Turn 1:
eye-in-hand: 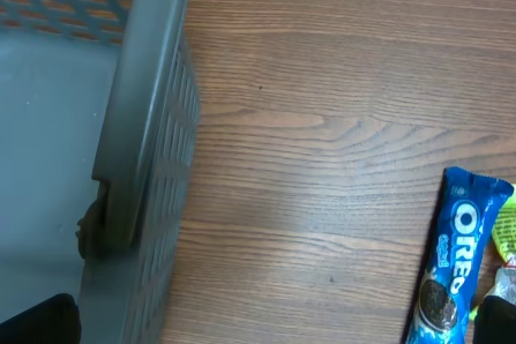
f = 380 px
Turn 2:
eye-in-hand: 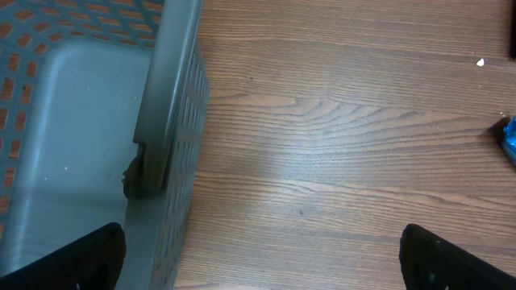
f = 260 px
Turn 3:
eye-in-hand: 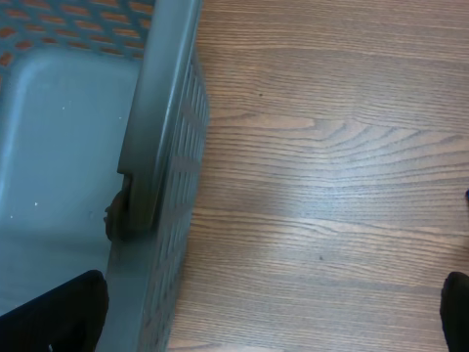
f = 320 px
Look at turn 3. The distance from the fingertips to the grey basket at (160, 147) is 9.1 cm.
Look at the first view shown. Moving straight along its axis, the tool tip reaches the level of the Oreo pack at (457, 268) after 21.4 cm.
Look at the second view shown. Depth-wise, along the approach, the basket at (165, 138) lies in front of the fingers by 6.7 cm.
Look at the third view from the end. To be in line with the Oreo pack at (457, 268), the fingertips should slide 17.8 cm to the right.
